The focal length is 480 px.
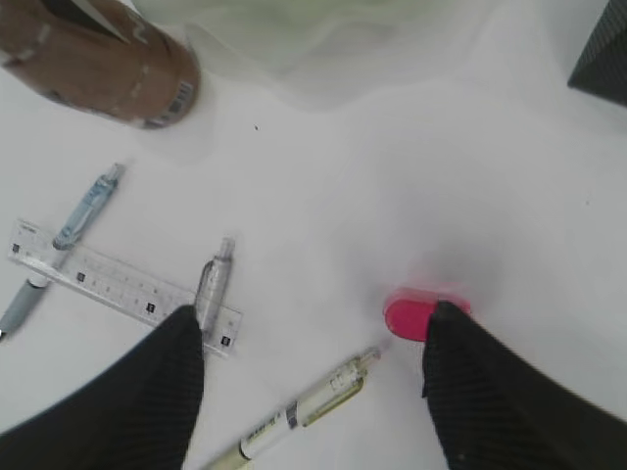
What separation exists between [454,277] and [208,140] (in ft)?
0.536

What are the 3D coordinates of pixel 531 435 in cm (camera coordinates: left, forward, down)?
(-3.0, 6.7, 3.0)

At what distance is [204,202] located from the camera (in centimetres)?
29.2

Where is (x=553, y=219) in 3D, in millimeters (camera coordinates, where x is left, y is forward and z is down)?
(-119, 243, 2)

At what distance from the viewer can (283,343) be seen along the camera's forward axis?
0.277 m

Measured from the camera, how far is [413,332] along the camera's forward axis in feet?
0.735

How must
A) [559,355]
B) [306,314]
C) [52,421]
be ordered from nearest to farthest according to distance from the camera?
1. [52,421]
2. [559,355]
3. [306,314]

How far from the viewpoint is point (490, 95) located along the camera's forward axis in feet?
0.828

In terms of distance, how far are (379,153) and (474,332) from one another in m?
0.177

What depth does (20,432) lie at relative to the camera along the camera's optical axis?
0.226 feet

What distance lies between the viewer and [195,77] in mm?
285

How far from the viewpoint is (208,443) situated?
0.288m

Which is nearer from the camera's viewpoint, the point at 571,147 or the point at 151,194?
the point at 571,147

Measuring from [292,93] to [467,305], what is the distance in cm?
15.3

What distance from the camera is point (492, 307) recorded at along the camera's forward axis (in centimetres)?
24.9

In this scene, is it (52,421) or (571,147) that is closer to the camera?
(52,421)

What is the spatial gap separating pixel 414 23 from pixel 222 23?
0.340 feet

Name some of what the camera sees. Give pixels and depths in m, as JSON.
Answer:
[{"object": "pink pencil sharpener", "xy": [410, 316], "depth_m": 0.225}]
